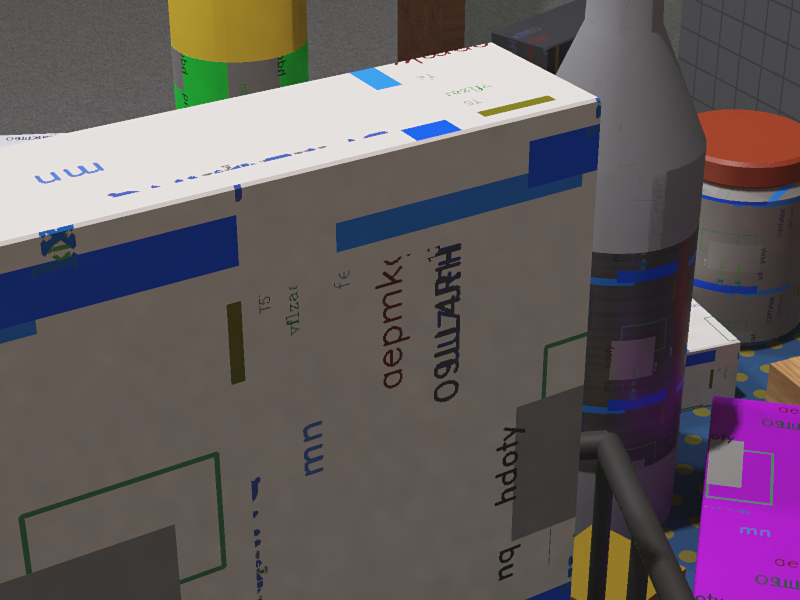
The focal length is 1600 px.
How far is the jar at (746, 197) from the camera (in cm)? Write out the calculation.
Real size ≈ 13.2 cm
Edges: (746, 110), (746, 345)
Size in the image = 345 - 110 = 235 px
Depth = focal length × real size / size in the image = 1600 × 13.2 / 235 = 89.9 cm
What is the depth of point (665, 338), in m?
0.691
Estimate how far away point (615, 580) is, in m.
0.641
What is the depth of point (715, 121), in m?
0.888
